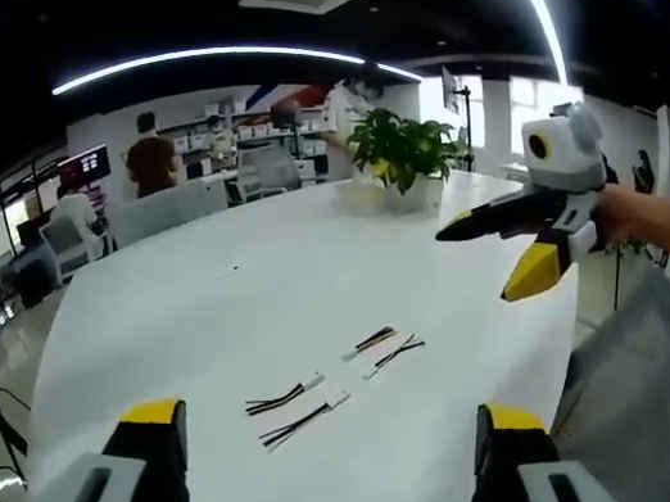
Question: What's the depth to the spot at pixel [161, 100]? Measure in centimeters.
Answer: 373

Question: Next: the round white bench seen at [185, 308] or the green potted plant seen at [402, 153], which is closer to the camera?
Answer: round white bench

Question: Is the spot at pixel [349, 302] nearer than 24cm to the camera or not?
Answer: No

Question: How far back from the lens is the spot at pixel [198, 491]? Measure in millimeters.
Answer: 143

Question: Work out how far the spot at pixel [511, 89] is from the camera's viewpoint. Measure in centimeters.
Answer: 394

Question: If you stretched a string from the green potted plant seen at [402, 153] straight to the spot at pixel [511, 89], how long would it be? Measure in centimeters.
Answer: 559

